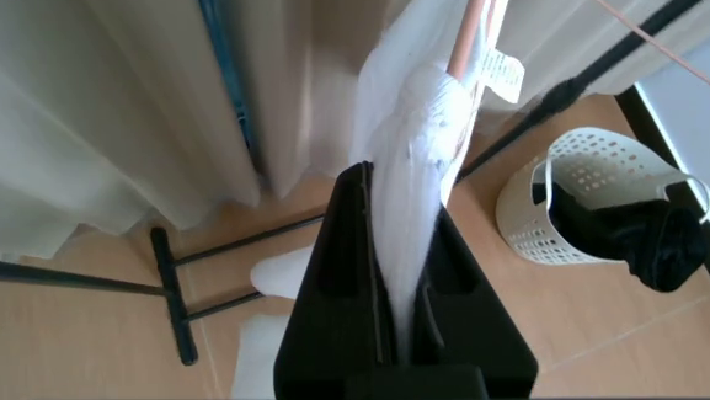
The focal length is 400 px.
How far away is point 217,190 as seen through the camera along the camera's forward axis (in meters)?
1.142

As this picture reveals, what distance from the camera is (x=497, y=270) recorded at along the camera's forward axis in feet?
4.370

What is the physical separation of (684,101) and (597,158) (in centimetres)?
43.8

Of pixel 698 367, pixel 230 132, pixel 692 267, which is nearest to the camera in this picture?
pixel 230 132

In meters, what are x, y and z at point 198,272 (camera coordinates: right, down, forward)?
(-0.474, 0.219, 1.201)

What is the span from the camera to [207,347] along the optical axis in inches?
44.72

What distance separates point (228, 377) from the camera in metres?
1.115

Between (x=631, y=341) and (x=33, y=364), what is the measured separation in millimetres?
1811

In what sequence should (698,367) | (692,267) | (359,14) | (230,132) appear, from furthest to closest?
(698,367), (692,267), (230,132), (359,14)

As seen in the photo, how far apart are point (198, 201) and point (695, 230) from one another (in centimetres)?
131.8

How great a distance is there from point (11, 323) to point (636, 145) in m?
1.817

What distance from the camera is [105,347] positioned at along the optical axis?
1096 mm

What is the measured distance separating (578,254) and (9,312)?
5.109ft

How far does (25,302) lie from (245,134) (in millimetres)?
844

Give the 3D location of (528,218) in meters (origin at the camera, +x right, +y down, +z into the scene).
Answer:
(0.498, 0.052, 1.148)

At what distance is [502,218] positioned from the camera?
132.2cm

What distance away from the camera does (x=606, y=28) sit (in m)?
0.823

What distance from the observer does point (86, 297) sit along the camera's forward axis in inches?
44.39

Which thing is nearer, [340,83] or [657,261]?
[340,83]

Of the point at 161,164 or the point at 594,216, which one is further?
the point at 594,216

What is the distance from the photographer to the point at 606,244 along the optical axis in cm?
107.5

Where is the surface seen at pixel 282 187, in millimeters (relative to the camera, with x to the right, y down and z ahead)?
(-215, -37, 1175)

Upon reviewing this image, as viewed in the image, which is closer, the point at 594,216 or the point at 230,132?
the point at 230,132
